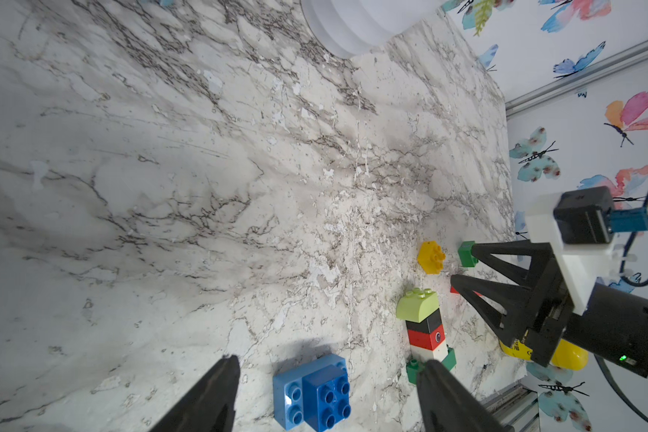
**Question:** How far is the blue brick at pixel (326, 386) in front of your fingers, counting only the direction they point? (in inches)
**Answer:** 2.3 in

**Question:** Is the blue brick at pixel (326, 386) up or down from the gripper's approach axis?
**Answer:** down

